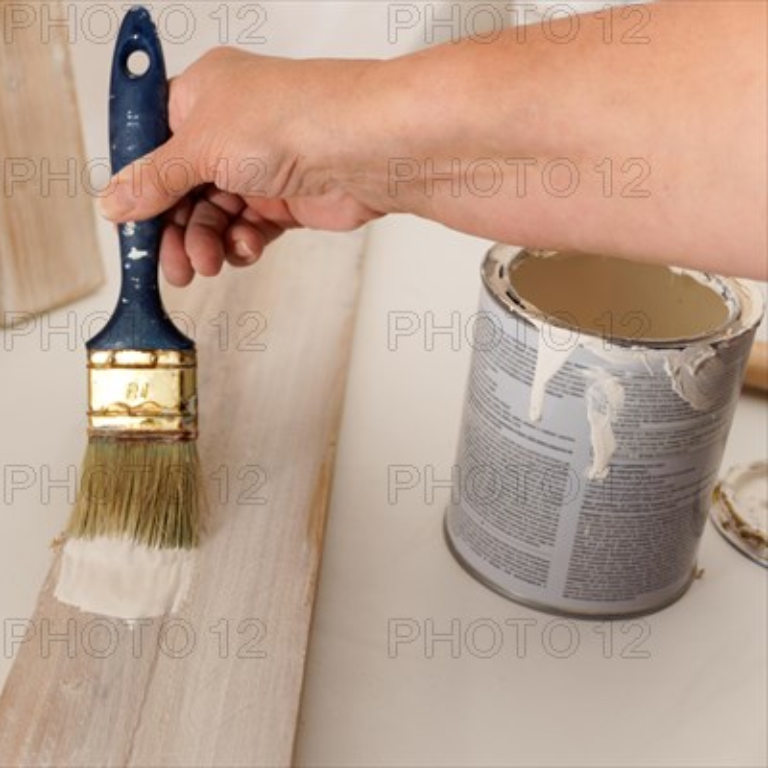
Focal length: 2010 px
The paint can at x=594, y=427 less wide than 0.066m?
no
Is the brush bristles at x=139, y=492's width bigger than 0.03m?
yes
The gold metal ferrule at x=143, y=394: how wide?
0.046m
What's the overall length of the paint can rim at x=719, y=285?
0.116m
